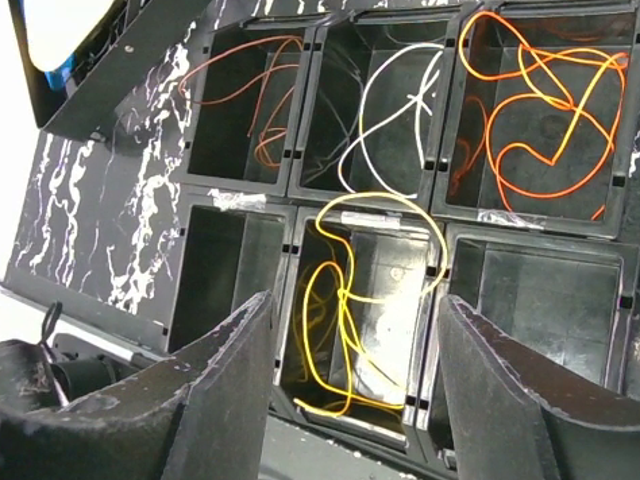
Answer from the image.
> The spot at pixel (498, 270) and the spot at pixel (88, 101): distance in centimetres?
47.7
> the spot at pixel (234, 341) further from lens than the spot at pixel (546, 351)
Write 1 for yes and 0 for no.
0
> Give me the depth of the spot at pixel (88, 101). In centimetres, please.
60.5
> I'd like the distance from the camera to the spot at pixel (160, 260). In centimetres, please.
59.9
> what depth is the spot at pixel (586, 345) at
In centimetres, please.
36.7
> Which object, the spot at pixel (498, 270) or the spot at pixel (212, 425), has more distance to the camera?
spot at pixel (498, 270)
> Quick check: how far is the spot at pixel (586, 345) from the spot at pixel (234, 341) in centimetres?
34.0
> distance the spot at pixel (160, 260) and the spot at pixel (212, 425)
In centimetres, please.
53.5
